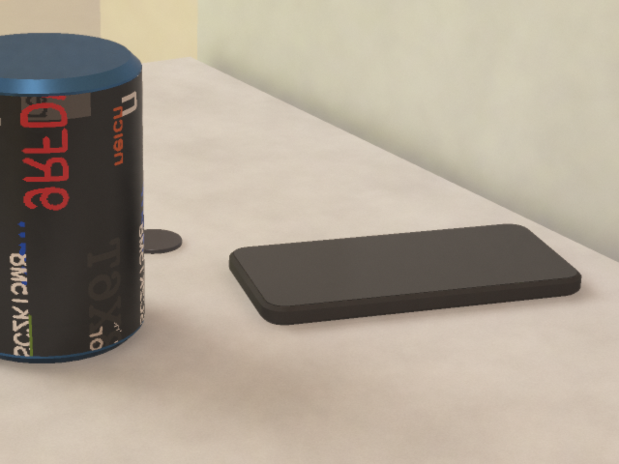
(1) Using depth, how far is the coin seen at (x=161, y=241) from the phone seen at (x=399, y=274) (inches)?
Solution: about 4.5 in
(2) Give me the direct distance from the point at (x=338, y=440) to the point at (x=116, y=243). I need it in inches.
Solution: about 4.5 in
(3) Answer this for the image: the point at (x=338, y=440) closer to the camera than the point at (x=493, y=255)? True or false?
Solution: true
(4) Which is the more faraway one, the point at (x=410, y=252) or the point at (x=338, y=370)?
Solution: the point at (x=410, y=252)
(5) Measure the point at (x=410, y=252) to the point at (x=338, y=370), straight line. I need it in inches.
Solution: about 4.1 in
